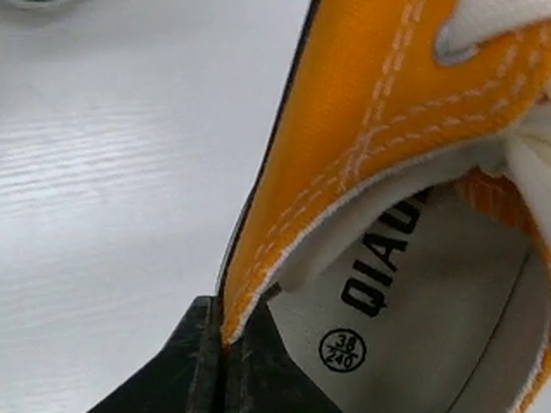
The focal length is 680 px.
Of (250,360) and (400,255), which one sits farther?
(400,255)

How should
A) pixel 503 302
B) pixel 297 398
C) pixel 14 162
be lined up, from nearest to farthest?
pixel 297 398 < pixel 503 302 < pixel 14 162

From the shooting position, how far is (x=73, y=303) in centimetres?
38.4

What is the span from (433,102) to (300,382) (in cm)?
4.4

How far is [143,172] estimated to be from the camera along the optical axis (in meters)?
0.388

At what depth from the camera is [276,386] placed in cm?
9.2

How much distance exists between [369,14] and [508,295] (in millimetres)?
60

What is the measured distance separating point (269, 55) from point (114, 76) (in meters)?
0.090

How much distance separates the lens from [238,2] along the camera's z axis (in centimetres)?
39.3

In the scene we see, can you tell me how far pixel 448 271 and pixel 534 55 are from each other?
0.051 meters

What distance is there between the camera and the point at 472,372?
0.429 feet

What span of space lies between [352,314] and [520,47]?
0.064m

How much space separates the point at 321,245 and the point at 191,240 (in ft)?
0.921

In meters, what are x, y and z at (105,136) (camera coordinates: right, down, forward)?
(-0.097, -0.040, 0.385)

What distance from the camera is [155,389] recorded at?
0.297ft

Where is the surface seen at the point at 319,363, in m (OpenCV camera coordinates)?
(0.009, 0.032, 0.137)

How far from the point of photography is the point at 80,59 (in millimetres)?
383

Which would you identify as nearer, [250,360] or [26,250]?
[250,360]

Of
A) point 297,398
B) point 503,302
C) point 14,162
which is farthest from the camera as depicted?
point 14,162

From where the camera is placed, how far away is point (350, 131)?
0.104 m

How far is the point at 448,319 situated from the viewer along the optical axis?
0.433 feet

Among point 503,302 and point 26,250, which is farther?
point 26,250

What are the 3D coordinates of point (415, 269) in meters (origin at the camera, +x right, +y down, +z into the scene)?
(0.027, 0.012, 0.132)
